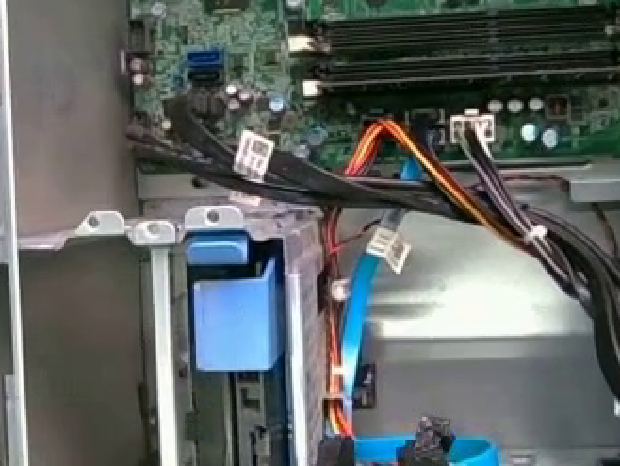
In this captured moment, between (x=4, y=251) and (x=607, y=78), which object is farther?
(x=607, y=78)

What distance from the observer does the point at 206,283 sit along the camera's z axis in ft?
0.713

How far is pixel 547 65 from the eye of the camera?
324mm

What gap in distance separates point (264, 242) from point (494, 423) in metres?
0.194

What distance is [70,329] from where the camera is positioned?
0.299 metres

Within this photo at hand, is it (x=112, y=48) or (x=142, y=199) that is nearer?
(x=112, y=48)

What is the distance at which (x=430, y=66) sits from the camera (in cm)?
33.0

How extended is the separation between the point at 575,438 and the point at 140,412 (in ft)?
0.688

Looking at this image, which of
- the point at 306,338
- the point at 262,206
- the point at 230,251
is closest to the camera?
the point at 230,251

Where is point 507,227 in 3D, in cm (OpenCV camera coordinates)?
(7.7, -0.2, 28.7)

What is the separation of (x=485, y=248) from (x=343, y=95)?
0.101 metres

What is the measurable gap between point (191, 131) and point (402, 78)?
0.300 feet

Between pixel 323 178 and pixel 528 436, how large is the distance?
0.580 ft

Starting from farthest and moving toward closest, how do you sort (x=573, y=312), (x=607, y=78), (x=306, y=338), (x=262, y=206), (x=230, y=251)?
(x=573, y=312)
(x=607, y=78)
(x=262, y=206)
(x=306, y=338)
(x=230, y=251)

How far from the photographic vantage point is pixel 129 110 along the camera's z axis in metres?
0.360

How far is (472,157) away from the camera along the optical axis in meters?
0.300

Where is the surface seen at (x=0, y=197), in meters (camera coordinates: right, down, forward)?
(-0.087, -0.010, 0.213)

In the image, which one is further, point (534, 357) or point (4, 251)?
point (534, 357)

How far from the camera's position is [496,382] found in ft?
1.196

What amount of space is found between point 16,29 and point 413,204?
0.159 m

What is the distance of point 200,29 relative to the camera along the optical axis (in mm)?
352

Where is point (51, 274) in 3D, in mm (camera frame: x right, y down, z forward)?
(-97, 15, 287)

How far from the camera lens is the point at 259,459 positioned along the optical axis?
22.8 centimetres
